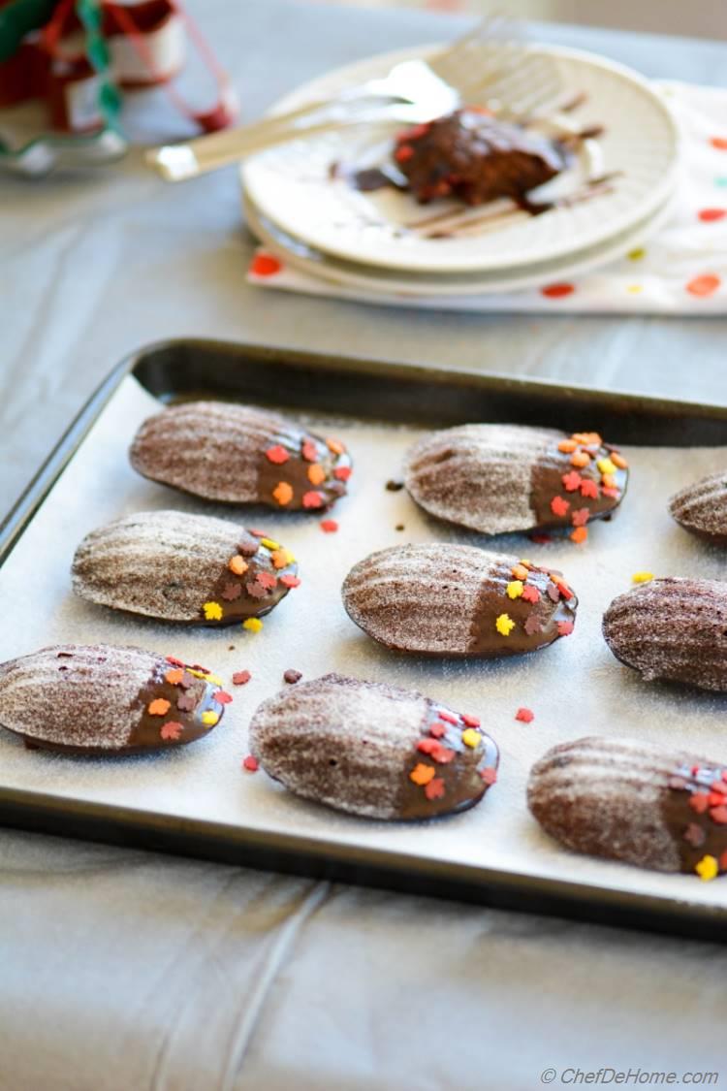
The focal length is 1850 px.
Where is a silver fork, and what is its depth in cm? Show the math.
Position in the image: (395, 98)
Opposite edges: (149, 164), (549, 59)
Size in pixels = √((549 − 149)² + (164 − 59)²) = 414 px
Real size ≈ 18.0 cm
Depth = focal length × real size ÷ size in pixels = 1850 × 18.0 ÷ 414 = 80.4 cm
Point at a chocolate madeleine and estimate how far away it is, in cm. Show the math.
Position in the image: (371, 749)
Opposite edges: (250, 724), (496, 773)
Size in pixels = √((496 − 250)² + (773 − 724)²) = 251 px
Real size ≈ 7.7 cm
Depth = focal length × real size ÷ size in pixels = 1850 × 7.7 ÷ 251 = 56.8 cm
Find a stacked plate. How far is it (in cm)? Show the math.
Position in the image: (450, 229)
Opposite edges: (247, 223), (676, 167)
Size in pixels = √((676 − 247)² + (223 − 167)²) = 433 px
Real size ≈ 17.8 cm
Depth = focal length × real size ÷ size in pixels = 1850 × 17.8 ÷ 433 = 76.1 cm
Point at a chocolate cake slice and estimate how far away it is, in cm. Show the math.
Position in the image: (476, 159)
Opposite edges: (394, 157), (566, 162)
Size in pixels = √((566 − 394)² + (162 − 157)²) = 172 px
Real size ≈ 7.1 cm
Depth = focal length × real size ÷ size in pixels = 1850 × 7.1 ÷ 172 = 76.4 cm
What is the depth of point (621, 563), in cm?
64.0
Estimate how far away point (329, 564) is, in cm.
64.6
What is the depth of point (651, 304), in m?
0.748
